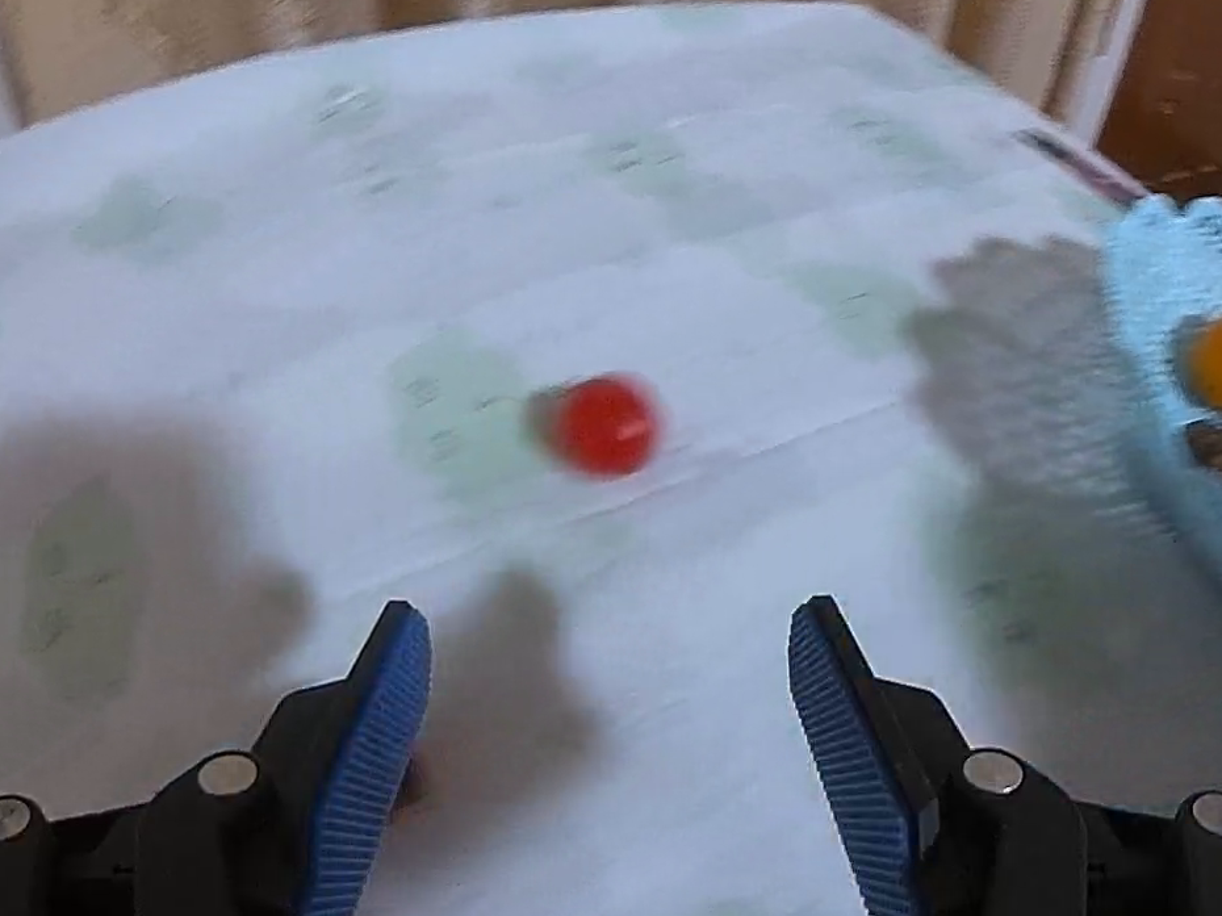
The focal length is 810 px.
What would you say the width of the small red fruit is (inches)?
1.1
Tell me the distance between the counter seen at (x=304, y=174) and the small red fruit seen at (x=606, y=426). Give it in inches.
7.9
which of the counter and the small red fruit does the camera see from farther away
counter
